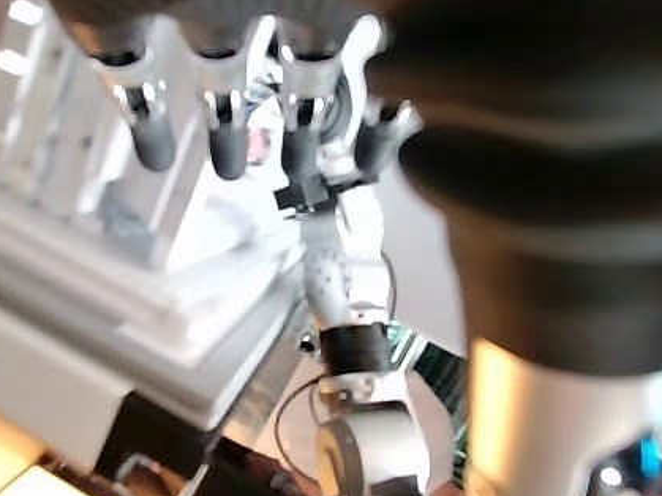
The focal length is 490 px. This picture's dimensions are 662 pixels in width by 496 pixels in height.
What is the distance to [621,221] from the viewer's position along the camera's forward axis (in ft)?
0.21

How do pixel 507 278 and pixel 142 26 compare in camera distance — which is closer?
pixel 507 278

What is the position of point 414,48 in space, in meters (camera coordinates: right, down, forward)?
(0.010, -0.024, 0.066)

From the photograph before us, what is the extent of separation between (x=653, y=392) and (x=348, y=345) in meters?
0.32

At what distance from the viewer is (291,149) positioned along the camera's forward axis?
21.3 centimetres

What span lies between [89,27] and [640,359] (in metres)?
0.11

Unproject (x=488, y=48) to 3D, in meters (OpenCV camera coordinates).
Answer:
(0.017, -0.021, 0.060)

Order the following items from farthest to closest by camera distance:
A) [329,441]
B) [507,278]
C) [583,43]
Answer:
[329,441] → [507,278] → [583,43]

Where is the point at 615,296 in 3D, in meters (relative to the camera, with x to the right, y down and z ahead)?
(0.039, 0.007, 0.073)

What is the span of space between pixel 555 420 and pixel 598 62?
0.06m

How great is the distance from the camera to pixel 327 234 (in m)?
0.41

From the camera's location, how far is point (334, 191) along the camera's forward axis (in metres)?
0.41

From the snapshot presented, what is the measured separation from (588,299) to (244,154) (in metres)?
0.15

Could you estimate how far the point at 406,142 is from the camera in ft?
0.26

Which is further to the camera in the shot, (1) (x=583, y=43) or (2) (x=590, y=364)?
(2) (x=590, y=364)

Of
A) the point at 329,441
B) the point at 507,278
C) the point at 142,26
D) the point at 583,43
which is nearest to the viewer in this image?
the point at 583,43

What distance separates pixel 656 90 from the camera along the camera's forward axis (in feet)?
0.18

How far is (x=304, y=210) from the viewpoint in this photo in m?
0.42

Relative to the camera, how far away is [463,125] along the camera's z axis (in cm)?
6.8

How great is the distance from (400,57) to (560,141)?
0.02 meters

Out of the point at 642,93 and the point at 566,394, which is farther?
the point at 566,394

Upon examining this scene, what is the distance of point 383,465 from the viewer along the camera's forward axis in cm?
36.8

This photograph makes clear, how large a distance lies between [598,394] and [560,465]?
0.074 ft
